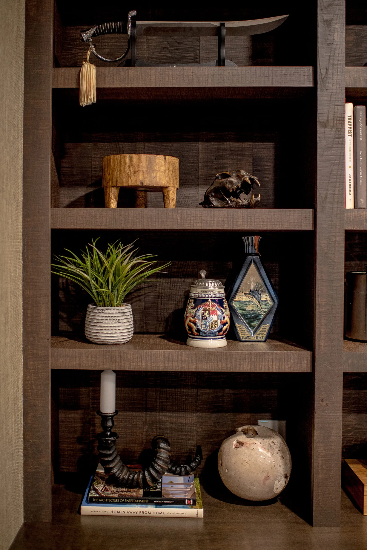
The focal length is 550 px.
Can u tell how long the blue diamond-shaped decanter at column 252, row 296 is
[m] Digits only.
0.29
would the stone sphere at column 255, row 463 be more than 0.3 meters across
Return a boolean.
false
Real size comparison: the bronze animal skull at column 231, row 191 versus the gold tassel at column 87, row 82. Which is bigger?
bronze animal skull
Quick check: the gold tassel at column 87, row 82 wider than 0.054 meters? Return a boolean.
false
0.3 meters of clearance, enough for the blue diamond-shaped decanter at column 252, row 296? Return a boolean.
true
